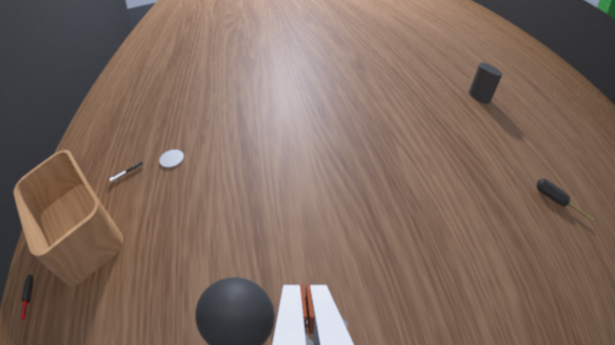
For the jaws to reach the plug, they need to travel 19 centimetres to the left, 3 centimetres down and 1 centimetre forward.
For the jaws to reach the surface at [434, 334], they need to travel 8 centimetres to the right, 4 centimetres down and 1 centimetre forward.
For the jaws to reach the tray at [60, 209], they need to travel 20 centimetres to the left, 1 centimetre up and 8 centimetres forward.
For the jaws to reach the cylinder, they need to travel 25 centimetres to the right, 14 centimetres up and 22 centimetres forward.
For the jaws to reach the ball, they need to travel 3 centimetres to the left, 1 centimetre down and 1 centimetre back.
